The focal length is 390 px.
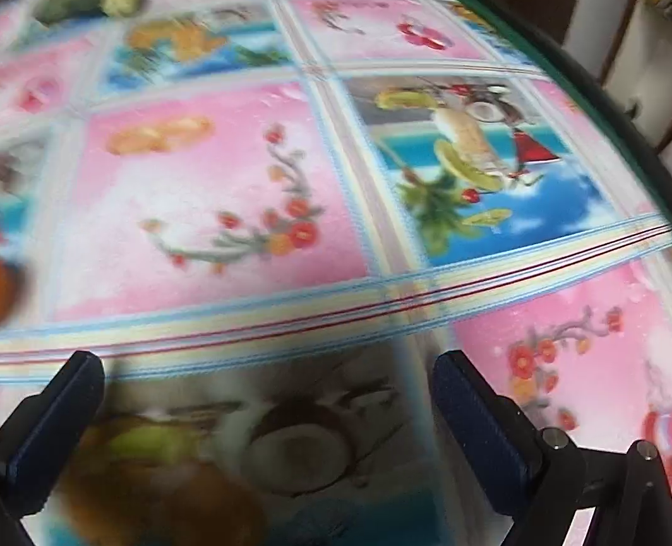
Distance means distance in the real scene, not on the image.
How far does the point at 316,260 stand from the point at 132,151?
0.363 feet

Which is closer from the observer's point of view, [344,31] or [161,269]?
[161,269]

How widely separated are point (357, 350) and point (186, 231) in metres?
0.08

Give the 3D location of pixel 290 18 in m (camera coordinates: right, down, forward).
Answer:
(-0.028, -0.197, 0.255)

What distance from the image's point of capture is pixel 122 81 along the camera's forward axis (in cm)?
20.2

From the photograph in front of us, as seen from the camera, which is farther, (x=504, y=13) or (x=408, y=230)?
(x=504, y=13)

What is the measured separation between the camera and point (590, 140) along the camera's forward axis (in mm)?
205

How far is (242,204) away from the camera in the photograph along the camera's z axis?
6.08 inches

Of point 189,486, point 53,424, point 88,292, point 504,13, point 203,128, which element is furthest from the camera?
point 504,13

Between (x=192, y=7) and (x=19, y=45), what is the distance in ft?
0.67

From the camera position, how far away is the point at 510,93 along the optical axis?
22.0cm

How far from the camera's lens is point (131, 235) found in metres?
0.14

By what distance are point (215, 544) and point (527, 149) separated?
22.6cm

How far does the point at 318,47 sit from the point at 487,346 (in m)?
0.21

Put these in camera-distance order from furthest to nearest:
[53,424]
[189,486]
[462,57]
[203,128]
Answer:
[462,57]
[203,128]
[189,486]
[53,424]

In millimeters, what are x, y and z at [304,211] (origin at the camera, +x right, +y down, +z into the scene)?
(-13, -25, 155)

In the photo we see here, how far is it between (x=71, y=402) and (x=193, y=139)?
138mm

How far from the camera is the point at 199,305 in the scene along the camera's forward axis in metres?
0.13

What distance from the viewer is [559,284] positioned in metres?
0.15

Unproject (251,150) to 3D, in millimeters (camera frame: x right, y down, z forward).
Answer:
(-39, -57, 171)

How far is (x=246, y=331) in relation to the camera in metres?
0.13

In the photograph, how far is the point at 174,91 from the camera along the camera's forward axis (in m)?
0.20

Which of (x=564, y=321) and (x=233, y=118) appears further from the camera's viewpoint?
(x=233, y=118)
